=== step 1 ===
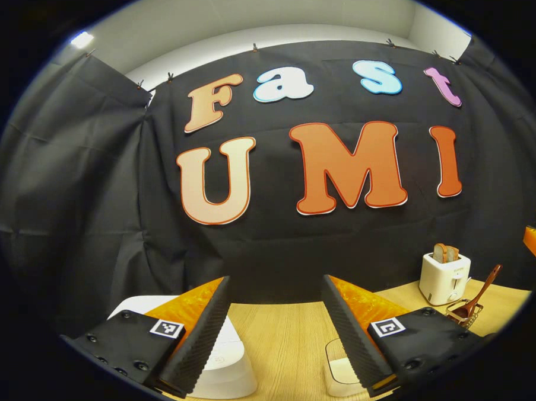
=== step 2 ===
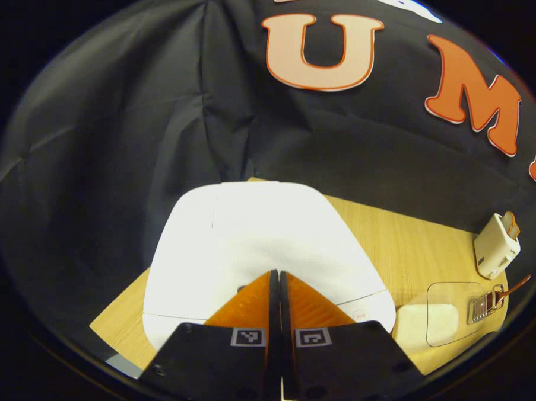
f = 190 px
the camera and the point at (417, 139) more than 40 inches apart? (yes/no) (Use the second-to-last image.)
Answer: No.
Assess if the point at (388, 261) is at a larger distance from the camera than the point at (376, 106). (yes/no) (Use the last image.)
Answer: Yes.
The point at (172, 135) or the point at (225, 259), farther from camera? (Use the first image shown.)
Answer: The point at (172, 135).
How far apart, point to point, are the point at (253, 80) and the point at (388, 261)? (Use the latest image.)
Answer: 28.5 inches.
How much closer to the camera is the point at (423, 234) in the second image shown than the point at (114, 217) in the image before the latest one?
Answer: 6.0 inches.
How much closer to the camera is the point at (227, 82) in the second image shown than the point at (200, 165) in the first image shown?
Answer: 5.9 inches.
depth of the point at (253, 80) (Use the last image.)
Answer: 19.1 inches.
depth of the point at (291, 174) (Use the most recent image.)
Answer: 24.7 inches.
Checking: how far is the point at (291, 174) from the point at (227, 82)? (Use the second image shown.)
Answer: 16.7 inches.
